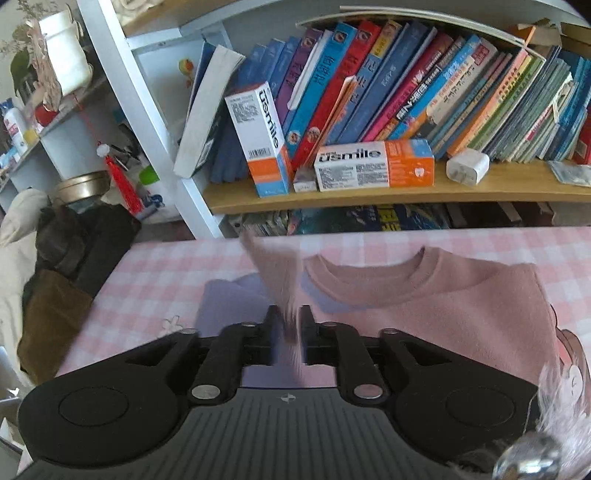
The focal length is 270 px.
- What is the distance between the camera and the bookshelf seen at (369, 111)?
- 30.9 cm
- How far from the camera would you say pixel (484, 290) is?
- 20.9 cm
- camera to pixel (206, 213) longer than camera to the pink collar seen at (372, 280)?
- yes
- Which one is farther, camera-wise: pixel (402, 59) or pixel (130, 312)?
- pixel (130, 312)
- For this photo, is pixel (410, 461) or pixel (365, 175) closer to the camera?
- pixel (410, 461)
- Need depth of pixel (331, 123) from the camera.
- 33.0 cm
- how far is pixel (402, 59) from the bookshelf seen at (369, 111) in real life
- 8.4 cm
